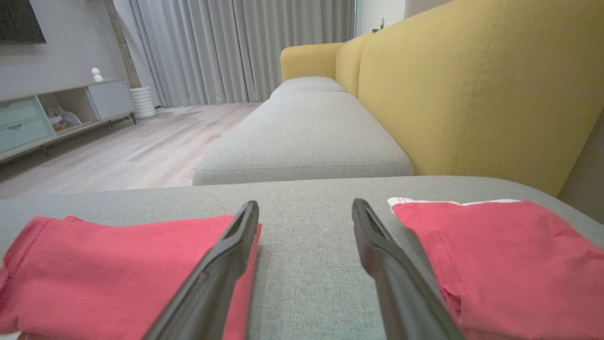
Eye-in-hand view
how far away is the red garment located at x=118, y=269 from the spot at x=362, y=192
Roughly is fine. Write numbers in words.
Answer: Two hundred eighty-eight millimetres
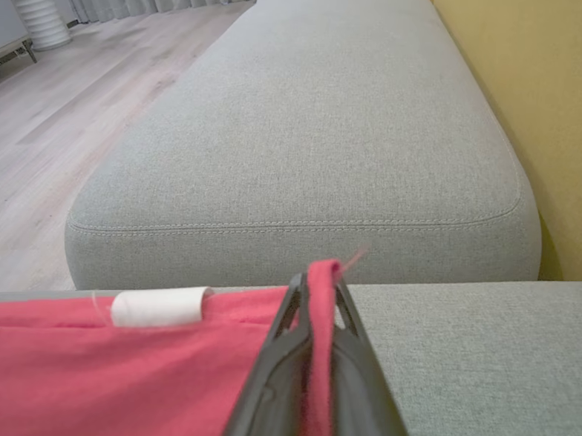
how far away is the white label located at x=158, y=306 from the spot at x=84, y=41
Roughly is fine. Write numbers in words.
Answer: Three thousand two hundred thirty millimetres
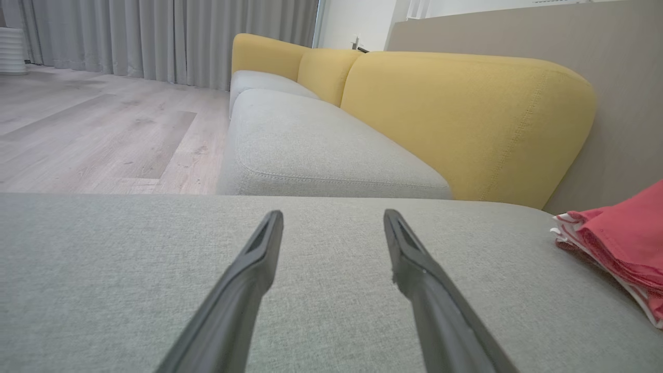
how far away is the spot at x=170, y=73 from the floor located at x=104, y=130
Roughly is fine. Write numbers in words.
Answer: One thousand nine hundred thirty-four millimetres
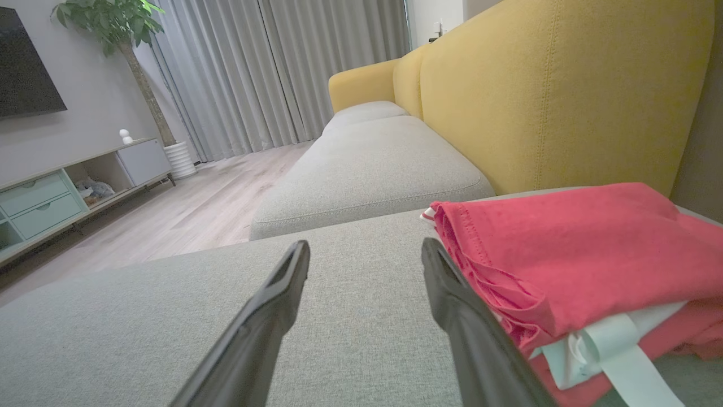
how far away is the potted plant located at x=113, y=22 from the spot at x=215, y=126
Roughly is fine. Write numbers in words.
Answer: One thousand three hundred twenty-two millimetres
